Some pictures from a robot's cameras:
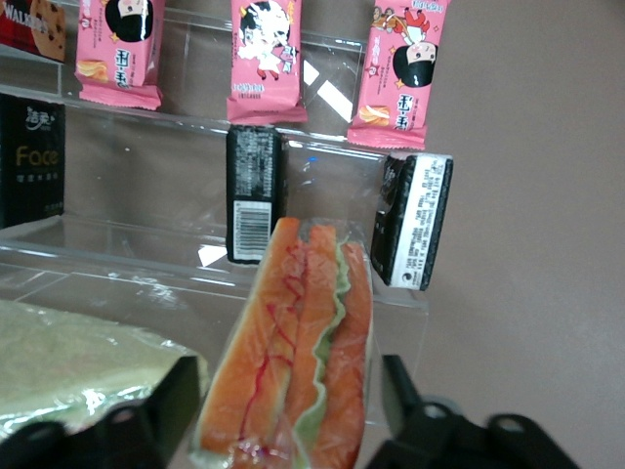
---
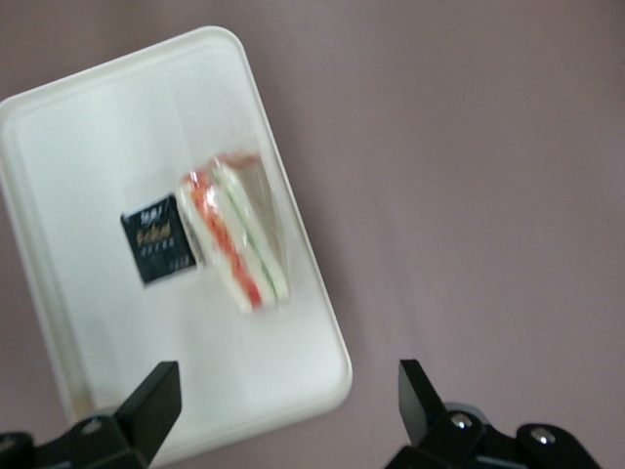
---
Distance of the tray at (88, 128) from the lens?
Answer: I'd estimate 0.375 meters.
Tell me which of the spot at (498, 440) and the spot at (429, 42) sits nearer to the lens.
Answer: Closer: the spot at (498, 440)
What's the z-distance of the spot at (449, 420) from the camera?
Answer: Looks like 0.096 meters.
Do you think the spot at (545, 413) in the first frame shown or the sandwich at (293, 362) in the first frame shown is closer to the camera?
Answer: The sandwich at (293, 362) in the first frame shown is the nearer one.
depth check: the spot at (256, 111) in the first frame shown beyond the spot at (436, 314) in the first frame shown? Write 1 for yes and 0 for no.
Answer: 0
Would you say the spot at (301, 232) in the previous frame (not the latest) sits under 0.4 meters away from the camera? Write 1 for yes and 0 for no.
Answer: 1
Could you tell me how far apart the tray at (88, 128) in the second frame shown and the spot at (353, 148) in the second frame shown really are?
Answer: I'd say 0.267 meters.
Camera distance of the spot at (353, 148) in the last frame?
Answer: The spot at (353, 148) in the last frame sits about 0.365 meters away.
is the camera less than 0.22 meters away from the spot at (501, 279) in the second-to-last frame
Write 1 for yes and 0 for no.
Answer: 0
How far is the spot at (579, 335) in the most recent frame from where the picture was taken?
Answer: That's 0.348 meters.
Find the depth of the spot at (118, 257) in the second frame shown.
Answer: Maybe 0.366 meters.
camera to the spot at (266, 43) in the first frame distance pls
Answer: Somewhere near 0.255 meters.
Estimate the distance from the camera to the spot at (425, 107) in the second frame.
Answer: 0.365 meters from the camera.
